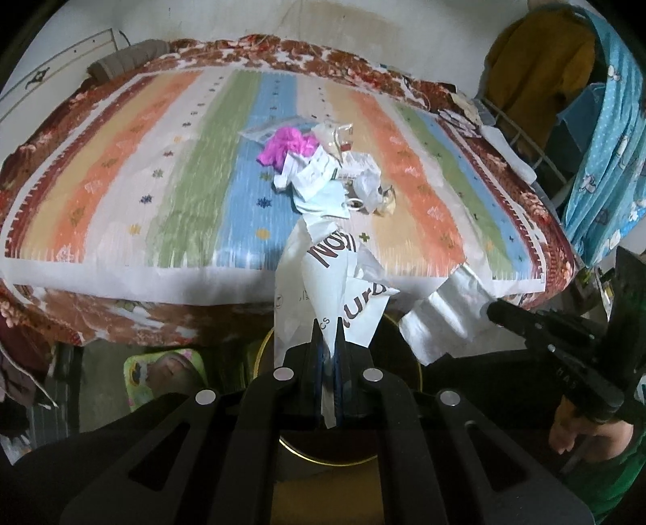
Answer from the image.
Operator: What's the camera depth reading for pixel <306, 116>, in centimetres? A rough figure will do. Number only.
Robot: 52
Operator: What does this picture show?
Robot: A black gripper holds a crumpled white wrapper with dark lettering over a round bin, in front of a striped surface with a pile of crumpled litter on it.
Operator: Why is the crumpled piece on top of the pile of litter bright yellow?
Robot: The brightly coloured crumpled piece on the pile is actually pink-purple, not yellow.
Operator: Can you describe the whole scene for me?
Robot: A black gripper in the foreground is holding a printed white wrapper above a gold-rimmed round container, as if about to drop it in. Behind it, a bed-like surface with a rainbow-striped cover over a reddish-brown patterned cloth holds a heap of crumpled paper and plastic. On the right, a person's hand is near a second black device, and clothes and a blue patterned cloth hang in the background.
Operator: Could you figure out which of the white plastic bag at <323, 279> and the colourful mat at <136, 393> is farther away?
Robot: colourful mat
